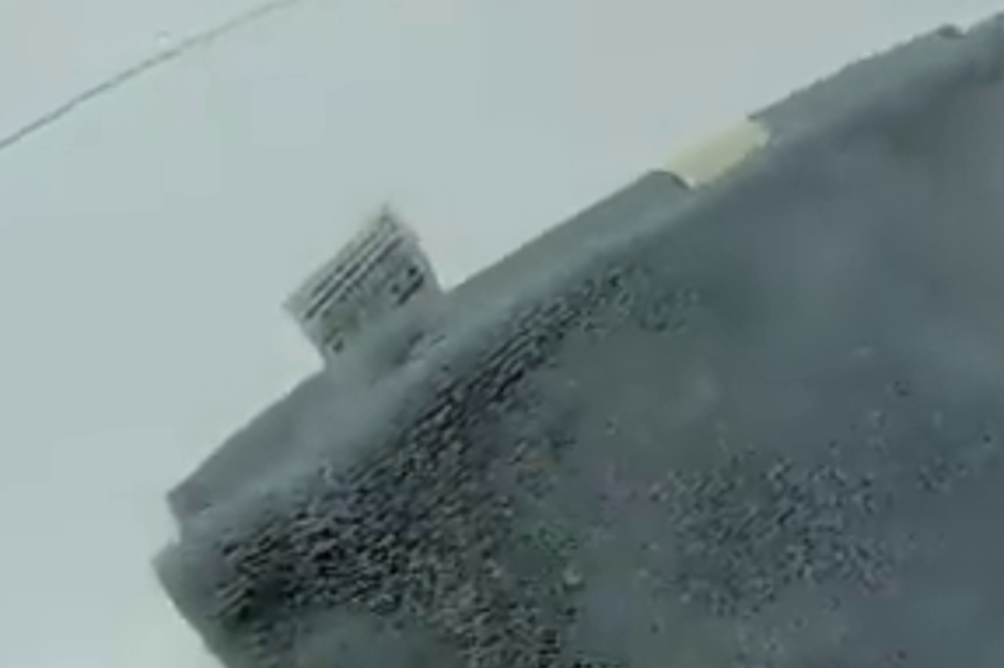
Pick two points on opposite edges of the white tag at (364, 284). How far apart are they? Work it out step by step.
Actual span ≈ 2.9 cm
Edge pixels: (304, 333), (419, 241)
Span in the image = √((419 - 304)² + (333 - 241)²) = 147 px
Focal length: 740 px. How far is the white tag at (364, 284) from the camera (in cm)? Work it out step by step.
Distance from the camera = focal length × actual span / span in the image = 740 × 2.9 / 147 = 14.6 cm
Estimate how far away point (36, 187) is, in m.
0.218
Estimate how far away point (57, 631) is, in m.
0.122
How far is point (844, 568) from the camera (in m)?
0.123
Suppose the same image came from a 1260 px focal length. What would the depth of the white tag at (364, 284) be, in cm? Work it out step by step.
Distance from the camera = focal length × actual span / span in the image = 1260 × 2.9 / 147 = 24.9 cm
